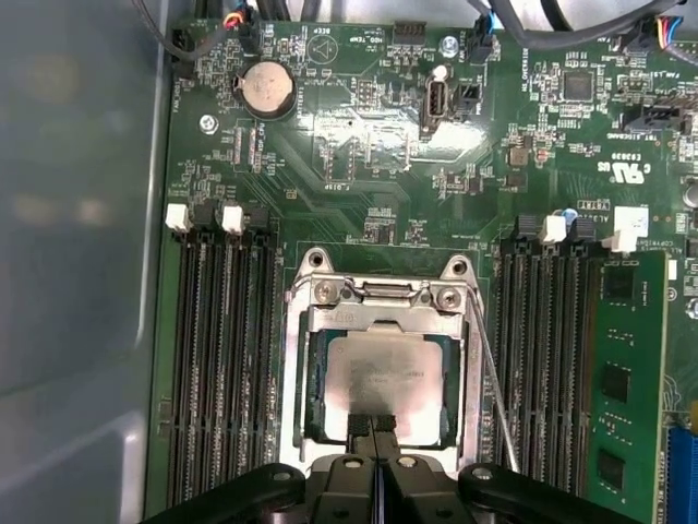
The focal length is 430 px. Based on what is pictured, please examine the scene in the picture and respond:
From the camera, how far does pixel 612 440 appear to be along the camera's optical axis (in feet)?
0.483

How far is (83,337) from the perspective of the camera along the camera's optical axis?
131 millimetres

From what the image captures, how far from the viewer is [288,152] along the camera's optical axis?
172 mm

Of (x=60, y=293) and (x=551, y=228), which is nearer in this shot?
(x=60, y=293)

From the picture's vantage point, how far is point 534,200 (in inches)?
6.64

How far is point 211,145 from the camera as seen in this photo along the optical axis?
0.567 feet

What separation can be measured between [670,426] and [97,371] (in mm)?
208

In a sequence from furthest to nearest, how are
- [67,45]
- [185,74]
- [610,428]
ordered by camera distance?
[185,74] → [610,428] → [67,45]

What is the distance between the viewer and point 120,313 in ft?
0.493

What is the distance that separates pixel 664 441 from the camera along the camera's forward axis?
6.45 inches

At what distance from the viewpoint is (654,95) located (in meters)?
0.169

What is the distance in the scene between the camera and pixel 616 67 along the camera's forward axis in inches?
6.68

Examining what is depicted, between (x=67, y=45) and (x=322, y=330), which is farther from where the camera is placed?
(x=322, y=330)

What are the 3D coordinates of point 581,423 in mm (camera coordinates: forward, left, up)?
(160, -88, -58)

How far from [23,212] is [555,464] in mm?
191

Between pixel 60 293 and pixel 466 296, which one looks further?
pixel 466 296

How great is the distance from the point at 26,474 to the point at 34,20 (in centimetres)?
11.6

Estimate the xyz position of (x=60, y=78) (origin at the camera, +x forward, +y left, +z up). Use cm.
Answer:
(11.6, 7.7, 5.1)

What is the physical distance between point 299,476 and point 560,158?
148mm

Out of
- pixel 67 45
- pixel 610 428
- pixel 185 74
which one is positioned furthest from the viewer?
pixel 185 74

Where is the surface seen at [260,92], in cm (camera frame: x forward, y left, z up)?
(16.7, 3.3, 6.8)

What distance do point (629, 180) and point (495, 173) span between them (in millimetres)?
53

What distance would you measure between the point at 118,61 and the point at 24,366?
0.099m
